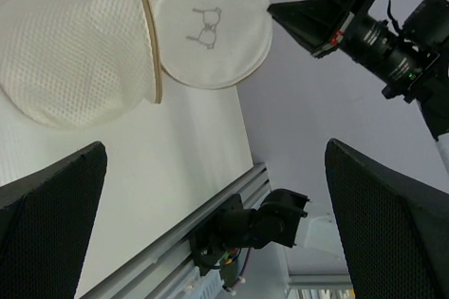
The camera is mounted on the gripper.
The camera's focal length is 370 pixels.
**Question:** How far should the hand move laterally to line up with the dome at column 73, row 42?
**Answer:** left 122 millimetres

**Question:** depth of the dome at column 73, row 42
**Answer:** 324 millimetres

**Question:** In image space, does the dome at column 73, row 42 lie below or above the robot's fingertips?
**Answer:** above

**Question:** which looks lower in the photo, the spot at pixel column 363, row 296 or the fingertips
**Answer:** the spot at pixel column 363, row 296

